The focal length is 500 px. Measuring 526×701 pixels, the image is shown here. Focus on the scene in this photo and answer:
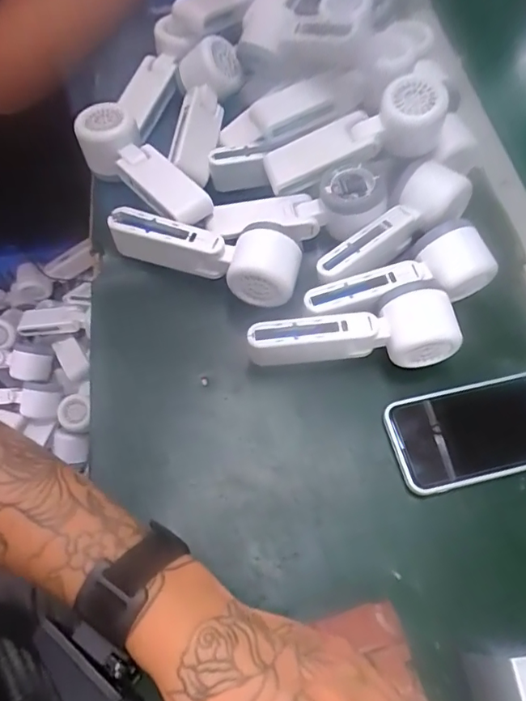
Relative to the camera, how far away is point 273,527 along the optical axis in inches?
14.27

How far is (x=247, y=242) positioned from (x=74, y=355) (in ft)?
1.512

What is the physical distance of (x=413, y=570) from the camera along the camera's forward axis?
1.164 ft

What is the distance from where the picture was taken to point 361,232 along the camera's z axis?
428 mm

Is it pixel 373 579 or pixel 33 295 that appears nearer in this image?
pixel 373 579

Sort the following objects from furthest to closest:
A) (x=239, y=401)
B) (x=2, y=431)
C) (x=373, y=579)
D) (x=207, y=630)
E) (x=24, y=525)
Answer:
(x=239, y=401) > (x=373, y=579) > (x=2, y=431) > (x=24, y=525) > (x=207, y=630)

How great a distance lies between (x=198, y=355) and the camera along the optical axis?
1.368 ft

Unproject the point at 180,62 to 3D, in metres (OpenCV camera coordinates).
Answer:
(-0.078, -0.272, 0.476)

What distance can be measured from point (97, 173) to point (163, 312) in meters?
0.154

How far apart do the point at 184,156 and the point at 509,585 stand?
434 mm

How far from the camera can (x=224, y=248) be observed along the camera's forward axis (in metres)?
0.416

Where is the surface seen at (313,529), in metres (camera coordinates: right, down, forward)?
(0.037, 0.130, 0.364)

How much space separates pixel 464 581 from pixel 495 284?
0.248 metres

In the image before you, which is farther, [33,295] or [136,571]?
[33,295]

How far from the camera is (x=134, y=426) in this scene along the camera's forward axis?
402 mm

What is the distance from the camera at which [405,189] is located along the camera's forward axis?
436mm

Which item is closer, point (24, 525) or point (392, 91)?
point (24, 525)

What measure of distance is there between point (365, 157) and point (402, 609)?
353 millimetres

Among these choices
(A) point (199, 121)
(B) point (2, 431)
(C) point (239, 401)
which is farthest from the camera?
(A) point (199, 121)

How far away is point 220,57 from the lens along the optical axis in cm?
48.2

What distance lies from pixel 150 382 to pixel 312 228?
19.3 cm

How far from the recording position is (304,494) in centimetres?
37.3

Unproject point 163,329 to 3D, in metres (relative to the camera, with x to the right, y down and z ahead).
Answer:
(-0.084, -0.018, 0.428)
